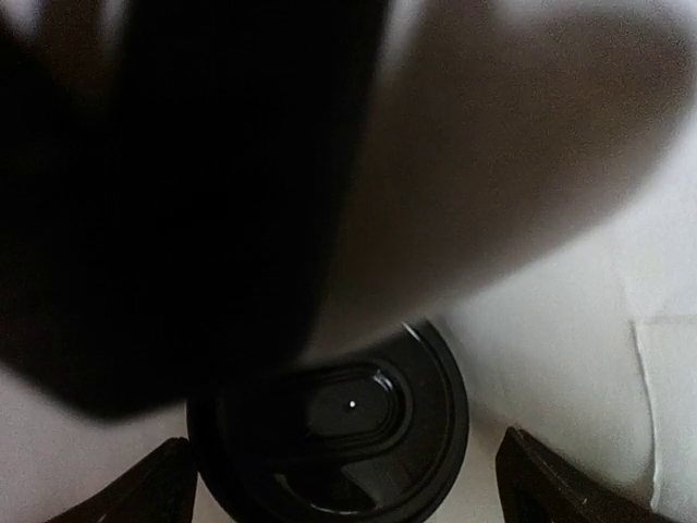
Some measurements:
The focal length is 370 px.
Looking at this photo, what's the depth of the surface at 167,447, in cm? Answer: 8.2
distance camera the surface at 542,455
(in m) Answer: 0.072
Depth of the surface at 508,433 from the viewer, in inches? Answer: 3.5
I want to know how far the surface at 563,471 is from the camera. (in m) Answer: 0.064
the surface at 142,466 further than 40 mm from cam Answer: yes
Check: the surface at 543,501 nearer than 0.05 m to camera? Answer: no
